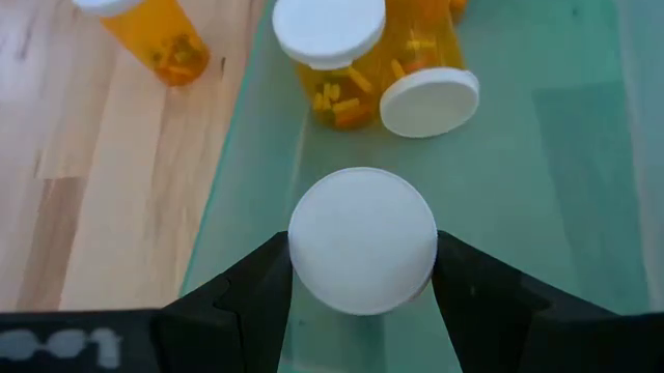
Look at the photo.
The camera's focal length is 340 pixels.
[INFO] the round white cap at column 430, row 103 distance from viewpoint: 15 cm
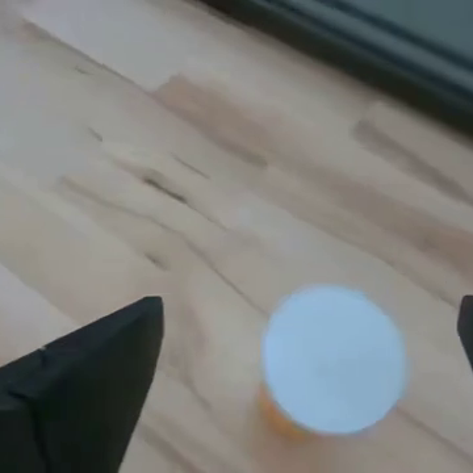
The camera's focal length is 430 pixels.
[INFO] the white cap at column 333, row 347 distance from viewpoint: 13 cm
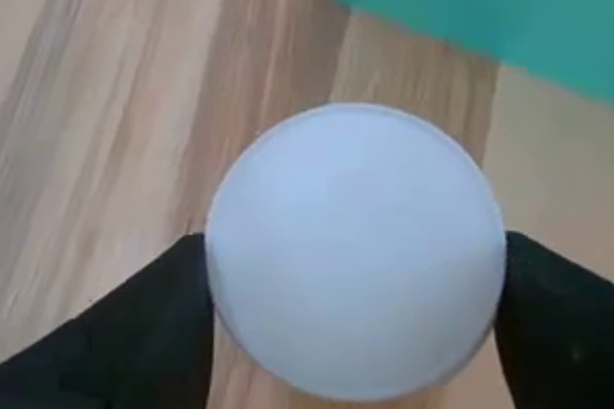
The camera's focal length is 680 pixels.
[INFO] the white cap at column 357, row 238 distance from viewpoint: 10 cm
